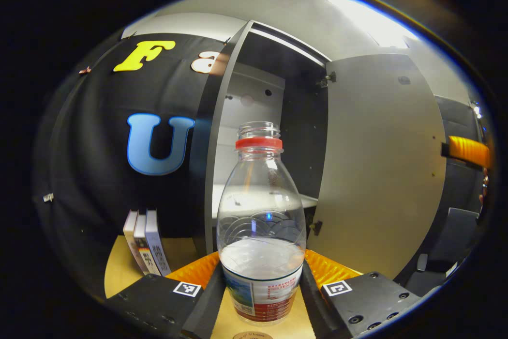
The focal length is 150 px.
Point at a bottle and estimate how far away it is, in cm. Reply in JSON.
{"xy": [261, 227], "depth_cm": 8.9}
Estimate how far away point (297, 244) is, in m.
0.093
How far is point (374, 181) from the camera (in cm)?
31.9
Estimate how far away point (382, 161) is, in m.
0.297
